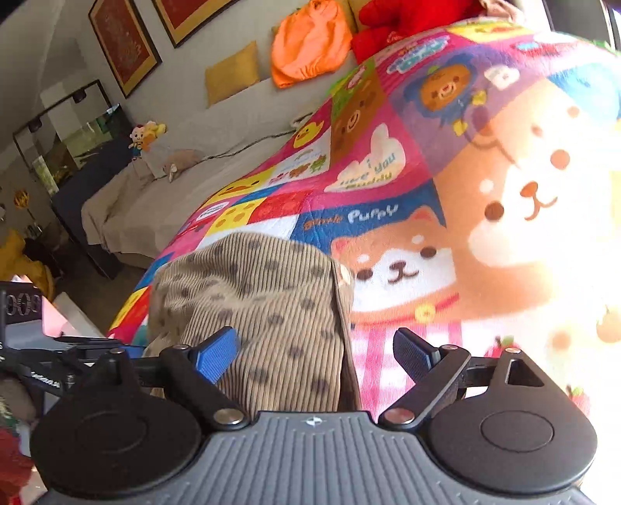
Question: Work out whether the cartoon quilt at (446, 175) or the spotted corduroy garment at (264, 303) is the more distant one.
Answer: The cartoon quilt

Question: ok so the spot at (307, 394) and the spot at (133, 209), which one is further away from the camera in this shot
Answer: The spot at (133, 209)

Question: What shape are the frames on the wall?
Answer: Rectangular

Question: How far is the cartoon quilt at (446, 175) from the spotted corduroy garment at (264, 303)?
Answer: About 253 millimetres

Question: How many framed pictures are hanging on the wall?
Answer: There are two framed pictures on the wall.

Question: What depth does the camera see the spot at (124, 98) at?
Answer: About 1790 millimetres

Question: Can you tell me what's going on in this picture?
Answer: A black robot gripper reaches toward a folded, spotted piece of fabric lying on a colourful cartoon bedspread, with a sofa and framed pictures in the background.

